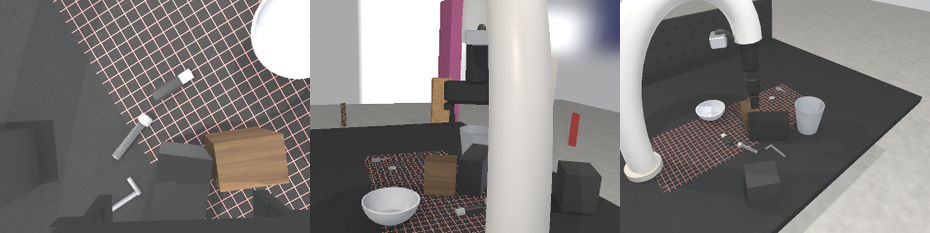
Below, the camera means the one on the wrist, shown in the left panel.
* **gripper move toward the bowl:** Right 0.14 meters, up 0.15 meters, forward 0.13 meters
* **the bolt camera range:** 0.29 meters
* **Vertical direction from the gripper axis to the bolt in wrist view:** Up
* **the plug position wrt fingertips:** Left 0.00 meters, up 0.09 meters, forward 0.13 meters
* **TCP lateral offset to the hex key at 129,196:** Left 0.05 meters
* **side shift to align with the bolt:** Left 0.05 meters
